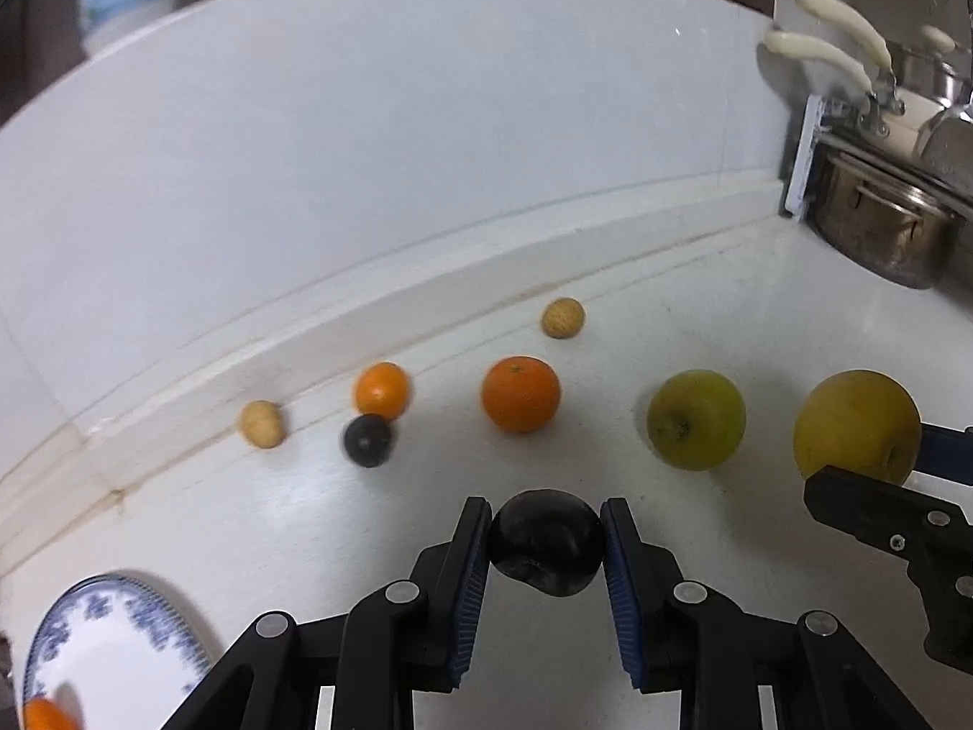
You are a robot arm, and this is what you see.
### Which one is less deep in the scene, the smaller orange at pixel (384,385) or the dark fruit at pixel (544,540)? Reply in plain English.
The dark fruit is nearer the lens.

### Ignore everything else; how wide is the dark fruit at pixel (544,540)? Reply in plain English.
My estimate is 30 mm.

